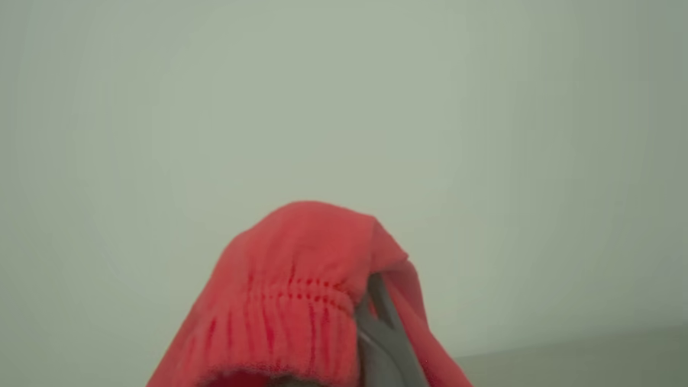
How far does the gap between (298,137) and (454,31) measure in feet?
1.07

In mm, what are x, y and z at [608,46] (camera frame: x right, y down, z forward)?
(484, -268, 719)

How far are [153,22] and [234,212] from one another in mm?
330

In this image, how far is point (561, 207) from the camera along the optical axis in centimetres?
74.8

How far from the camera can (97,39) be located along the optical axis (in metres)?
0.62

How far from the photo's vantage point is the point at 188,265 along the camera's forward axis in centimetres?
67.0

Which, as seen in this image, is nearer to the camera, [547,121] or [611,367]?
[611,367]

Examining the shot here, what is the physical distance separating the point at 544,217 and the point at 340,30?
1.722ft

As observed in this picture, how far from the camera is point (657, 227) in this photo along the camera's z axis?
2.269ft

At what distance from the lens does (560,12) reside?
0.71 meters

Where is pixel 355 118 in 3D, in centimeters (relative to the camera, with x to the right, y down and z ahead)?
(1.8, -13.0, 68.6)

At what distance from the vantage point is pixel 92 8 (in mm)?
619

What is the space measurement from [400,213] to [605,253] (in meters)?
0.41

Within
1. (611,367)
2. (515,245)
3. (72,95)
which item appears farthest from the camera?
(515,245)

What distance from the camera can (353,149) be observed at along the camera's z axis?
0.69 m

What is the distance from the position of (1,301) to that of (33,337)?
0.08m

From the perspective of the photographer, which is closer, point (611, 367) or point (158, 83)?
point (611, 367)

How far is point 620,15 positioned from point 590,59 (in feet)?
0.31

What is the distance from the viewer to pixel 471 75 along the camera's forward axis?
704 millimetres

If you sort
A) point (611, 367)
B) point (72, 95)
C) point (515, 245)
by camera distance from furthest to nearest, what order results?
point (515, 245) → point (72, 95) → point (611, 367)

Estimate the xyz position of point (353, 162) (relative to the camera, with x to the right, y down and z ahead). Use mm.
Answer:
(15, -56, 694)

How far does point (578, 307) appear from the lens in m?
0.78
